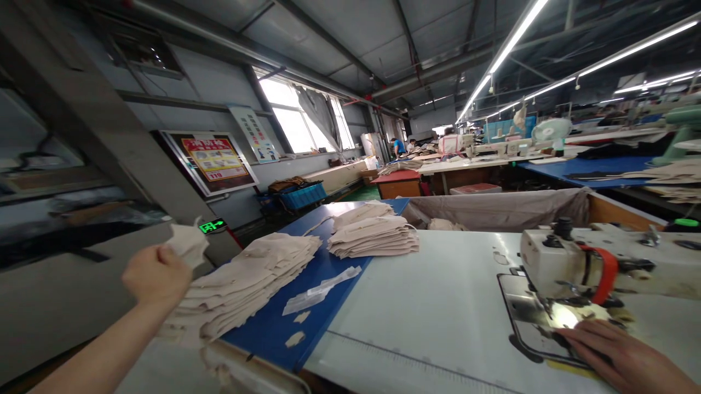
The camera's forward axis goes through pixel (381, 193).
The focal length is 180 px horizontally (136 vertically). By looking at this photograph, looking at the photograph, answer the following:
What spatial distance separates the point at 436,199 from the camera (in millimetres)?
1158

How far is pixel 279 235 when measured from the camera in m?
0.660

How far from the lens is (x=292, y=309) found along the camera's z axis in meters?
0.414

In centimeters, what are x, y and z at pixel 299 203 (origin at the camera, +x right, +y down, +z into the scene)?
(-116.2, 19.0, 251.2)

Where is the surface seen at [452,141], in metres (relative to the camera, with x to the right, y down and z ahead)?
(1.164, -1.147, 2.870)

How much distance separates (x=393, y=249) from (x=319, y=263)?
10.11 inches

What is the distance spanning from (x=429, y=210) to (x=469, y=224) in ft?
0.930

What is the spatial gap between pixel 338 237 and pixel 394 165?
2.194 meters

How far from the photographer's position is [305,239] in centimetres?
63.8

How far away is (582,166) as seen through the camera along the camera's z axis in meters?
1.262

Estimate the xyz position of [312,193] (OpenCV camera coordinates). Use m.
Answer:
(-1.044, 0.001, 2.696)

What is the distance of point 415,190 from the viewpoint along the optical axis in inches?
76.94

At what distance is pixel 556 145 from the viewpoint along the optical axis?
2006 mm

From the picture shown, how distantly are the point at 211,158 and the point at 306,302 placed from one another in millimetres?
2902

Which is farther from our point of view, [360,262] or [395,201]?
[395,201]

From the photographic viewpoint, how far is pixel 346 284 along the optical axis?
0.460 meters

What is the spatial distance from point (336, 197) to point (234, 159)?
190.6 cm

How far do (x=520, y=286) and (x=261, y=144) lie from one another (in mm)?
3742

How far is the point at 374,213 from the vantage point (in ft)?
2.620
